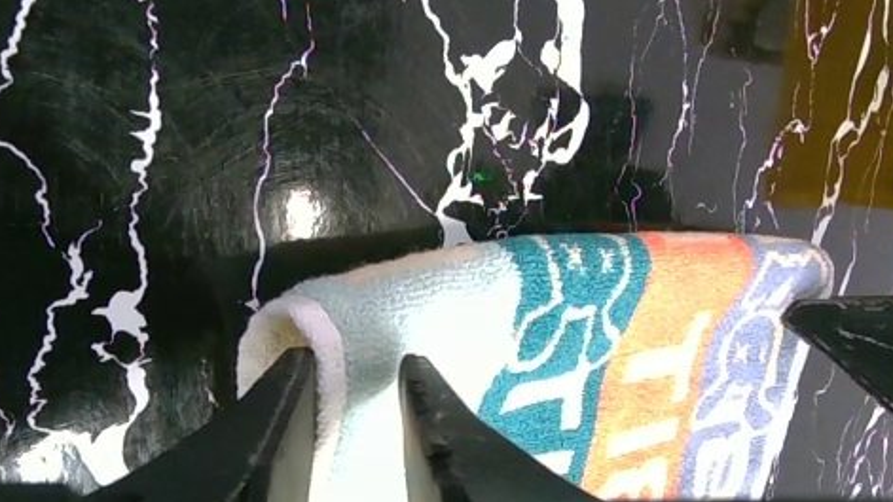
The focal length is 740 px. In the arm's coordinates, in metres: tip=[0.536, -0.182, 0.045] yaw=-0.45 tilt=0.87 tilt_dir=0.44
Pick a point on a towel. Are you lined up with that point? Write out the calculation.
Towel: at (636, 358)
Where the gripper would land, going straight down: (345, 365)
Gap right in the image ≈ 0.126 m
Gap up in the image ≈ -0.028 m
Image right, in the arm's axes = (cos(yaw), sin(yaw)) = (cos(-0.45), sin(-0.45)) = (0.900, -0.435)
Image up, in the arm's axes = (-sin(yaw), cos(yaw)) = (0.435, 0.900)
Move = gap right × image right + gap up × image up = 0.126 × (0.900, -0.435) + (-0.028) × (0.435, 0.900) = (0.101, -0.080) m
New position = tip + move = (0.536, -0.182) + (0.101, -0.080) = (0.637, -0.262) m
Distance to move = √(0.101² + (-0.080)²) = 0.129 m
Lined up (within 0.02 m)? 0.129 ≥ 0.02, so no
